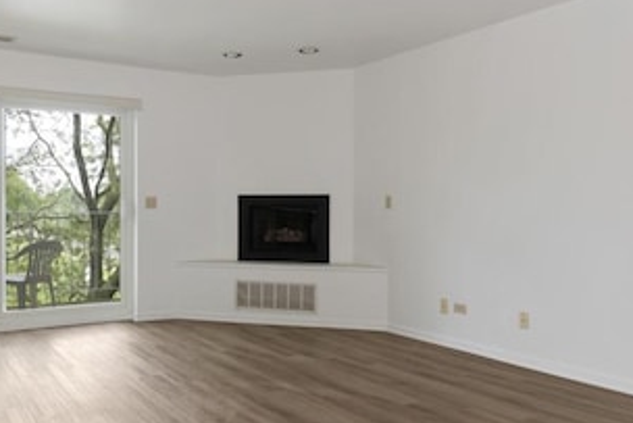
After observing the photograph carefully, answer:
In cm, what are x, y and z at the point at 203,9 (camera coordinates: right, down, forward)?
(-84, -146, 416)

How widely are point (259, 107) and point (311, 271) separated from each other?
1.87 m

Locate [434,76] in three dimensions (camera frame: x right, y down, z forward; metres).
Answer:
(1.00, -1.19, 5.37)

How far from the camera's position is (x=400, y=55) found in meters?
5.69

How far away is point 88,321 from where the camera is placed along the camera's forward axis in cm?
563

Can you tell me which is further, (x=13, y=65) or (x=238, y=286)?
(x=238, y=286)

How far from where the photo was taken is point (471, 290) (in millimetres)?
5019

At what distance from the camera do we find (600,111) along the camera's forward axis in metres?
4.22

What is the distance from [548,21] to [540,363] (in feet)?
8.14

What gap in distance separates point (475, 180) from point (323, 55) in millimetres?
1848

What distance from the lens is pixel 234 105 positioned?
20.8 feet

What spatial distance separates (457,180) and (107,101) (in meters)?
3.39

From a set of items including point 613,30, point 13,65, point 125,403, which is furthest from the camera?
point 13,65

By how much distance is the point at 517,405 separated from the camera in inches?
145

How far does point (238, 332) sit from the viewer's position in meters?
5.45

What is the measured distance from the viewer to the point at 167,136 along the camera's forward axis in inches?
237

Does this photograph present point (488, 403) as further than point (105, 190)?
No

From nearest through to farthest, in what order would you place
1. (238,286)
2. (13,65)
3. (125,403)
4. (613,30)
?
1. (125,403)
2. (613,30)
3. (13,65)
4. (238,286)

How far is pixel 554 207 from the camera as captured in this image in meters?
4.47

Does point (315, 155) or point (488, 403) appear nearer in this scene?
point (488, 403)

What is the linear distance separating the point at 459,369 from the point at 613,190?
1.60 metres

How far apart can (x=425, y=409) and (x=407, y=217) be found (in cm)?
236

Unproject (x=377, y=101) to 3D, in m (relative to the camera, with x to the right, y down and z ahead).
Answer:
(0.57, -1.09, 5.92)
